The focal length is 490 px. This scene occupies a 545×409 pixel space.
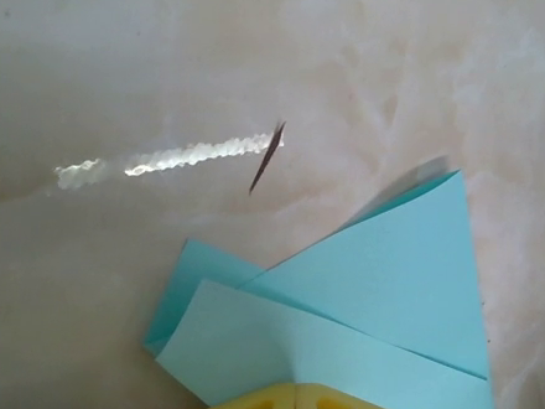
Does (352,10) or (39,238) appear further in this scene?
(352,10)

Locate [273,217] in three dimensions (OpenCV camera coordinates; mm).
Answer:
(0, 2, 85)

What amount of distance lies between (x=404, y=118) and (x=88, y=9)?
0.06 meters

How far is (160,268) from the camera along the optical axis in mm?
74

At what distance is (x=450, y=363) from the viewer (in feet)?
0.40

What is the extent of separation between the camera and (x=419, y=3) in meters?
0.10

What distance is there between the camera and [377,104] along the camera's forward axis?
9.6 centimetres

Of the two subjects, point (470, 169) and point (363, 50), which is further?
point (470, 169)

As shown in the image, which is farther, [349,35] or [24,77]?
[349,35]

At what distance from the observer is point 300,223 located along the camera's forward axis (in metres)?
0.09

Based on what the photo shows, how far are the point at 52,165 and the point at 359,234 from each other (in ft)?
0.19

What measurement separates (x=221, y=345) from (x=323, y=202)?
0.104 ft

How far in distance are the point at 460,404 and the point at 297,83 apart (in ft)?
0.31

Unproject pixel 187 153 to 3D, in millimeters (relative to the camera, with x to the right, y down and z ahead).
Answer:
(-13, -8, 75)

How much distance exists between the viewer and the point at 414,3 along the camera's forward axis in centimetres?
9.9

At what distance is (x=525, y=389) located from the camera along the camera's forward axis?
0.15m

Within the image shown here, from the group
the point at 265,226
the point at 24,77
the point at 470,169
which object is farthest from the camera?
the point at 470,169

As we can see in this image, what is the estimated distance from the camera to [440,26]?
0.10 m

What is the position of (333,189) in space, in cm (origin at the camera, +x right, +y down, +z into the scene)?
(1.2, -0.3, 9.2)

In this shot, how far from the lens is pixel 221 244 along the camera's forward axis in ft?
0.26

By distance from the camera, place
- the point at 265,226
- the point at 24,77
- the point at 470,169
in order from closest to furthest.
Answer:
the point at 24,77 < the point at 265,226 < the point at 470,169
